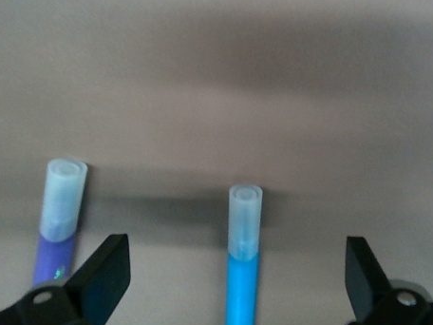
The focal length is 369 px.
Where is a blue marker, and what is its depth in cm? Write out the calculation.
Location: (243, 268)
Opposite edges: (227, 261), (258, 262)
Size in pixels = √((258 − 227)² + (262 − 261)²) = 31 px
True size ≈ 1.6 cm
Depth = focal length × true size ÷ size in pixels = 369 × 1.6 ÷ 31 = 19.0 cm
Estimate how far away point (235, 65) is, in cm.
15.3
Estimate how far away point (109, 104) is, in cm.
15.5
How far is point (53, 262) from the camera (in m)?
0.170
